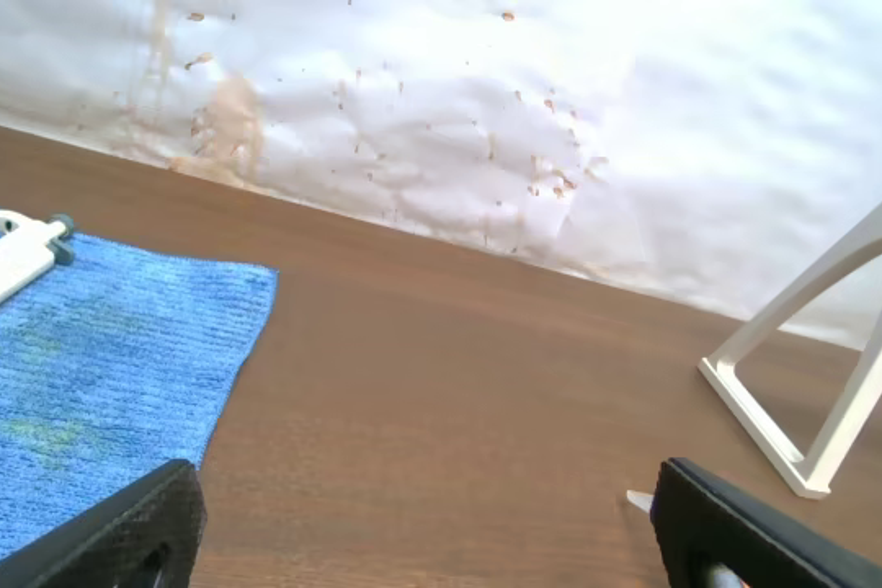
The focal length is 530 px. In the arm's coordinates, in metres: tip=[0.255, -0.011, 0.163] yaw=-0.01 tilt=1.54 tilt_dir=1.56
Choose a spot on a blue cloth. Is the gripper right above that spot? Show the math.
Blue cloth: at (69, 394)
Going straight down, the gripper lands: below the image
Gap right in the image ≈ -0.156 m
Gap up in the image ≈ 0.146 m
Image right, in the arm's axes = (cos(yaw), sin(yaw)) = (cos(-0.01), sin(-0.01)) = (1.000, -0.010)
Image up, in the arm's axes = (-sin(yaw), cos(yaw)) = (0.010, 1.000)
Move = gap right * image right + gap up * image up = -0.156 * (1.000, -0.010) + 0.146 * (0.010, 1.000) = (-0.155, 0.148) m
New position = tip + move = (0.255, -0.011) + (-0.155, 0.148) = (0.100, 0.137) m
Distance to move = sqrt((-0.155)^2 + 0.148^2) = 0.214 m
Lined up (within 0.02 m)? 0.214 >= 0.02, so no
